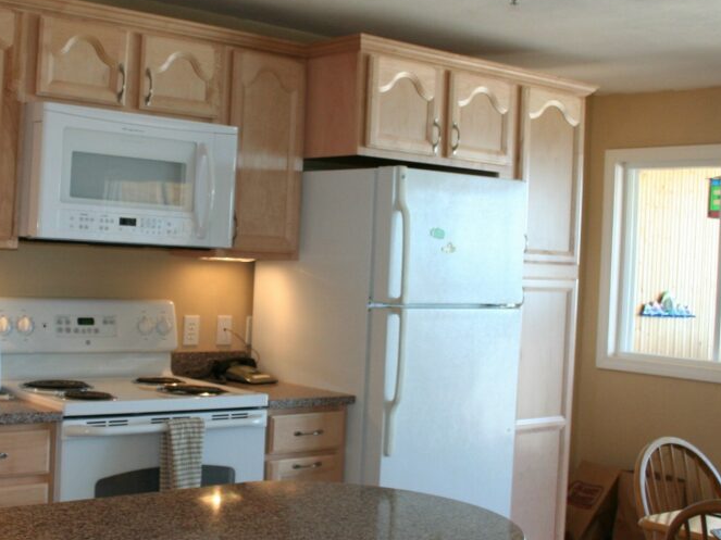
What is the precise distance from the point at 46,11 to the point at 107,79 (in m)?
0.29

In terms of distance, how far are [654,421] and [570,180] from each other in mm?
1417

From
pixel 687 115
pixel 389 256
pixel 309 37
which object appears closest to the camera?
pixel 389 256

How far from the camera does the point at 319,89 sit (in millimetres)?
3912

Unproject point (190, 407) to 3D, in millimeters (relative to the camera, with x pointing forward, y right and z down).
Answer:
(3295, -531, 433)

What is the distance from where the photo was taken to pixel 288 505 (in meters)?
1.90

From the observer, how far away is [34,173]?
3.17 meters

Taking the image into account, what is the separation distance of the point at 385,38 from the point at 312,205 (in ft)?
2.24

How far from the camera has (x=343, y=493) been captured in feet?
6.69

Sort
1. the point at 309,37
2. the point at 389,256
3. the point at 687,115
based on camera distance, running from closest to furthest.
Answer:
the point at 389,256 < the point at 309,37 < the point at 687,115

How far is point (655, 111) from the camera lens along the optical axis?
535 cm

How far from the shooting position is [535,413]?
446 cm

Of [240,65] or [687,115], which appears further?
[687,115]

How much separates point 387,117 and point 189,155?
0.77 m

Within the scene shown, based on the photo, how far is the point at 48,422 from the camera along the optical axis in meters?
2.99

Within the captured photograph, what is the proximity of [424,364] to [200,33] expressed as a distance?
1399 millimetres

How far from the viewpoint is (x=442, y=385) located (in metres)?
3.87

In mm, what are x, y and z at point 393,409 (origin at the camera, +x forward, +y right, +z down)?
(3697, 110, 480)

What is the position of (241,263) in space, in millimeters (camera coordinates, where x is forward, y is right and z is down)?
(4181, -470, -26)

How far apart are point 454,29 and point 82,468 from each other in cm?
221

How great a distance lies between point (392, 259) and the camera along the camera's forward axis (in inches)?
145

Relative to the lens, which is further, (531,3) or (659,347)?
(659,347)
